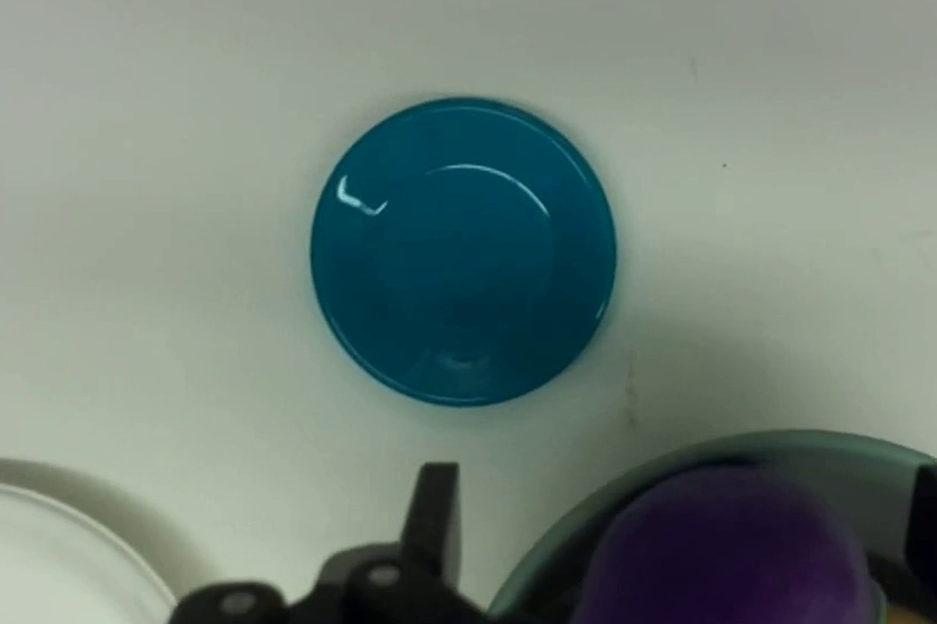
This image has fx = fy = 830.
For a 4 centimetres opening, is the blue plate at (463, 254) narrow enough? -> No
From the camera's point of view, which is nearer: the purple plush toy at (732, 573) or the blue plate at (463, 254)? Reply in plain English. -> The purple plush toy is in front.
